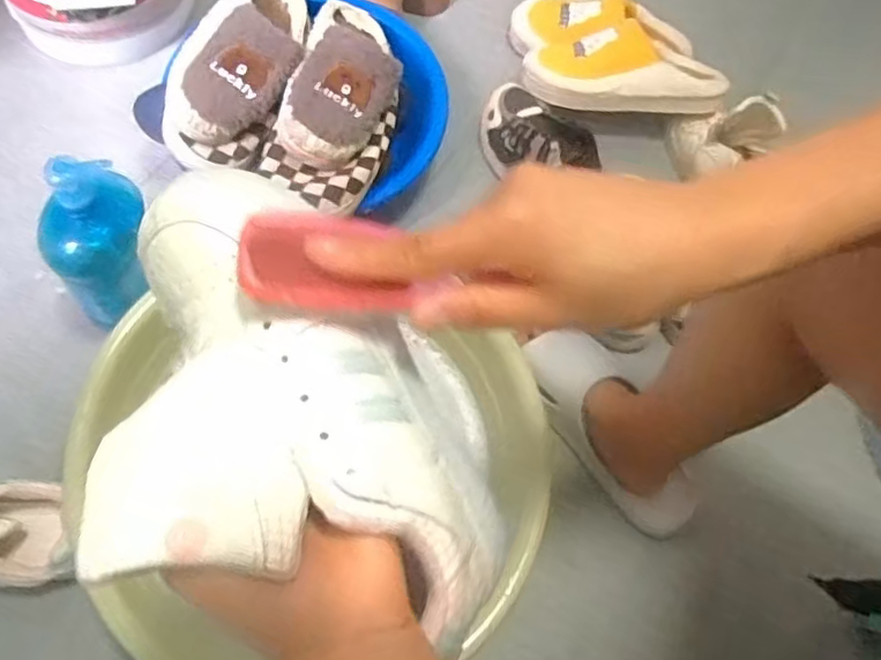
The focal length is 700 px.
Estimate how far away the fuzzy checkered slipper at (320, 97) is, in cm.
77.5
